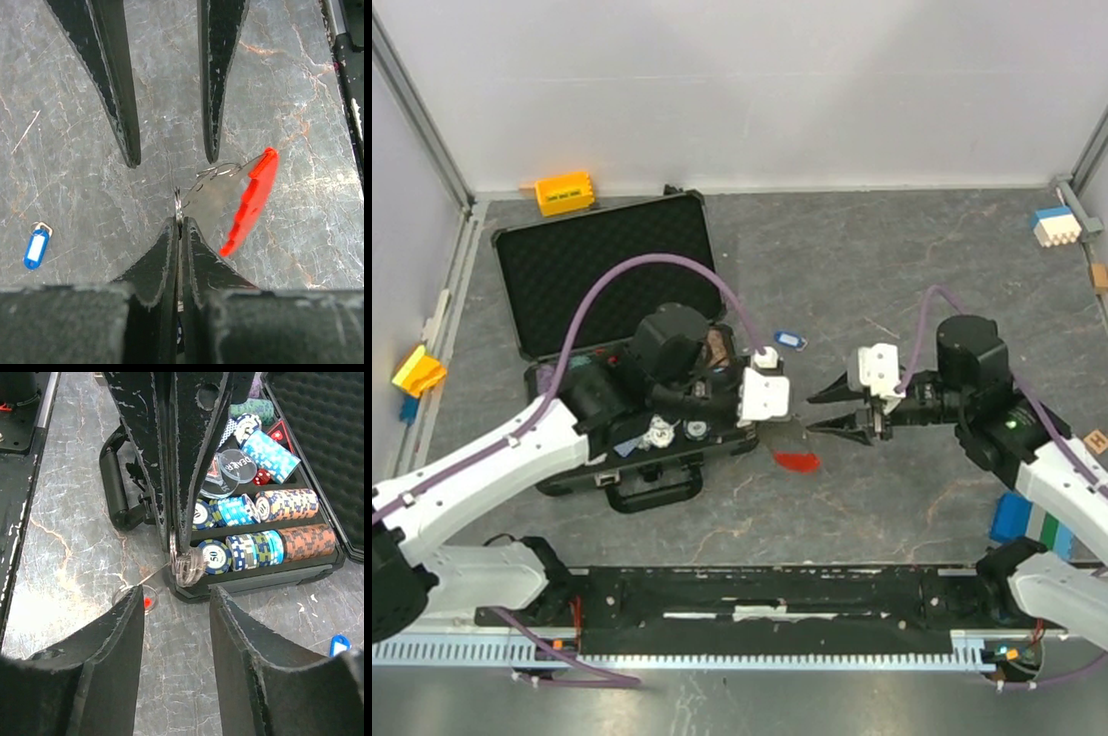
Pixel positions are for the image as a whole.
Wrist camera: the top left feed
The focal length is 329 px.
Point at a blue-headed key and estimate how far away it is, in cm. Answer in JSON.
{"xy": [36, 247], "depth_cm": 38.9}
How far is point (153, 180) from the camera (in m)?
0.375
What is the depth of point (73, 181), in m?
0.402
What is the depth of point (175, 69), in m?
0.398
